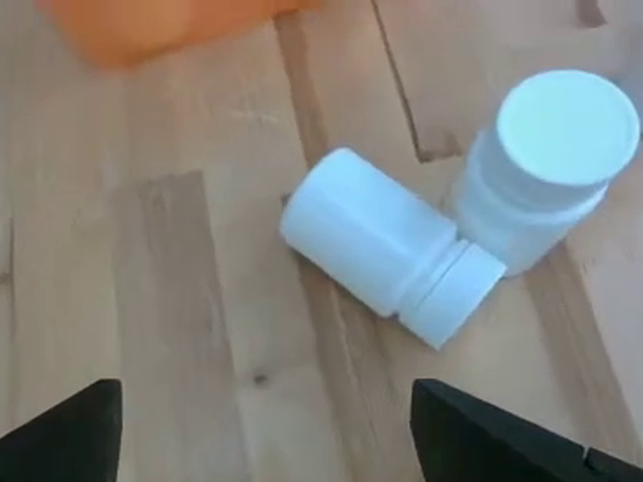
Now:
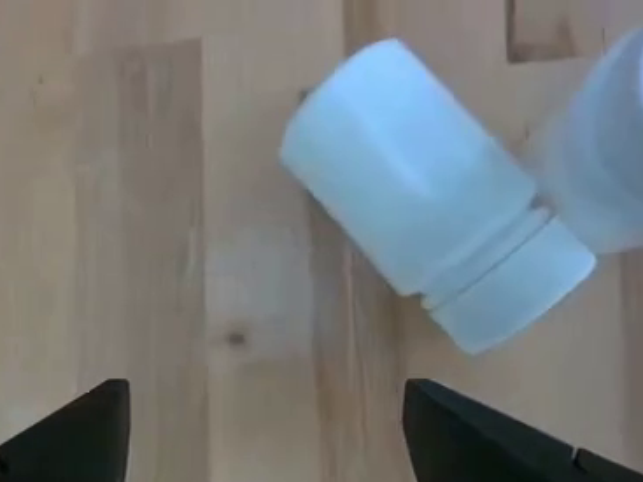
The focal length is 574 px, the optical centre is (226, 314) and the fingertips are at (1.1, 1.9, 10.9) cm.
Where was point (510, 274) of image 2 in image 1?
[452, 281]
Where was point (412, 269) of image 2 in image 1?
[386, 292]
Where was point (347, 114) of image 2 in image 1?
[325, 192]
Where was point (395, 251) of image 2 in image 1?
[371, 282]
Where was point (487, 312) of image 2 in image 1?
[443, 311]
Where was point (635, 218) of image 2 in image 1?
[521, 227]
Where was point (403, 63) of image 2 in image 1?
[356, 159]
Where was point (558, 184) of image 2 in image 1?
[470, 223]
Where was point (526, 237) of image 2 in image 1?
[457, 256]
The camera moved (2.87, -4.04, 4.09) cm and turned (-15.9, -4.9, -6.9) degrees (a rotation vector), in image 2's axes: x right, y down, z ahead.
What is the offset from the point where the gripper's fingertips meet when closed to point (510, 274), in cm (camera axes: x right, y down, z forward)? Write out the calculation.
Match in image 1: (452, 281)
Lens distortion: small
Corrected for the turn = (452, 281) rotated by (15.9, 4.9, 6.9) degrees = (537, 144)
Disparity in y = 144 - 274 = -130 px
Pixels from centre = 144 - 314 = -170 px
Depth = (focal length * move down - pixels from centre * move ahead) / disparity = (574 * (-4.04) - (-170) * 4.09) / (-130) = (-2318.96 - (-695.3)) / (-130) = -1623.66 / (-130) = 12.5 cm
Right of the camera = (x - centre x) * depth / focal length = (510 - 226) * 12.5 / 574 = 6.2 cm
Down from the camera = (y - centre y) * depth / focal length = (274 - 314) * 12.5 / 574 = -0.9 cm
From the fingertips = (right, down, depth) - fingertips = (6.2, -0.9, 12.5) - (1.1, 1.9, 10.9) = (5.1, -2.8, 1.6) cm
Between the fingers? no
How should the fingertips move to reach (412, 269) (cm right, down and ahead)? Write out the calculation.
Match in image 1: (386, 292)
Lens distortion: small
Corrected for the turn = (386, 292) rotated by (15.9, 4.9, 6.9) degrees = (461, 148)
Disparity in y = 148 - 269 = -121 px
Pixels from centre = 148 - 314 = -166 px
Depth = (focal length * move down - pixels from centre * move ahead) / disparity = (574 * (-4.04) - (-166) * 4.09) / (-121) = (-2318.96 - (-678.94)) / (-121) = -1640.02 / (-121) = 13.6 cm
Right of the camera = (x - centre x) * depth / focal length = (412 - 226) * 13.6 / 574 = 4.4 cm
Down from the camera = (y - centre y) * depth / focal length = (269 - 314) * 13.6 / 574 = -1.1 cm
From the fingertips = (right, down, depth) - fingertips = (4.4, -1.1, 13.6) - (1.1, 1.9, 10.9) = (3.3, -3.0, 2.7) cm
Between the fingers? no
